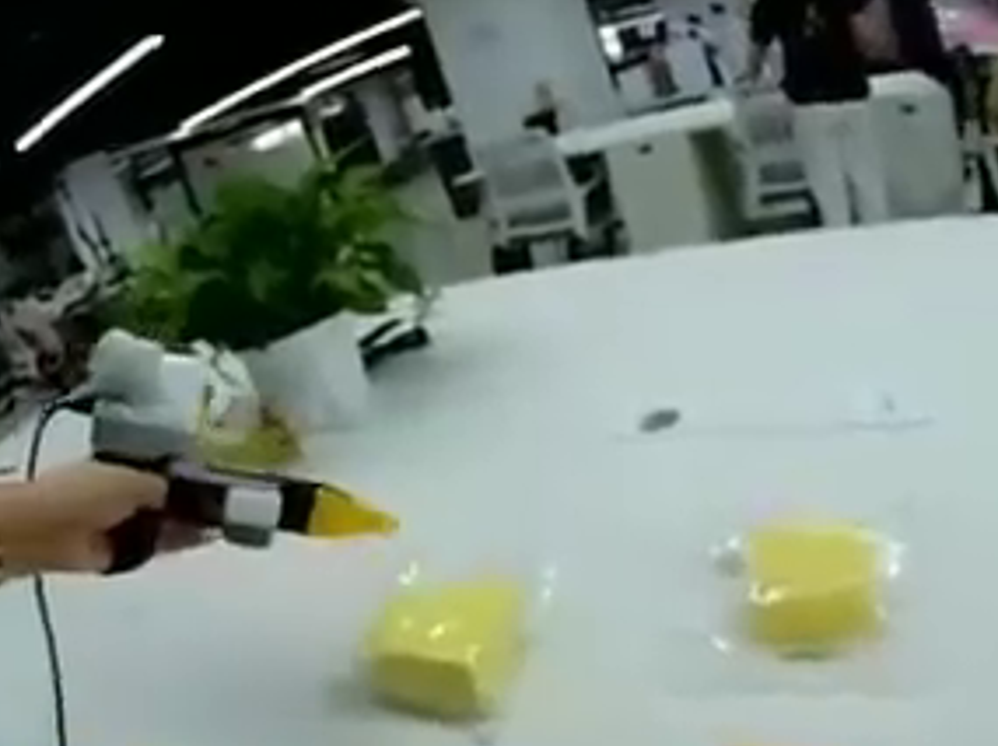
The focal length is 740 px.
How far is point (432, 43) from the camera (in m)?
5.063
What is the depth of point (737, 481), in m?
0.525
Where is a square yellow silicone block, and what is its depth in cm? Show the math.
Position in the image: (446, 646)
Endpoints: (365, 649), (523, 649)
Size in pixels = 523 − 365 = 158 px
Real size ≈ 9.4 cm
Depth = focal length × real size ÷ size in pixels = 740 × 9.4 ÷ 158 = 44.0 cm
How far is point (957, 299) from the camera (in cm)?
64.9
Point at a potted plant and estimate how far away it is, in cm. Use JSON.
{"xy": [274, 278], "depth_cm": 79.1}
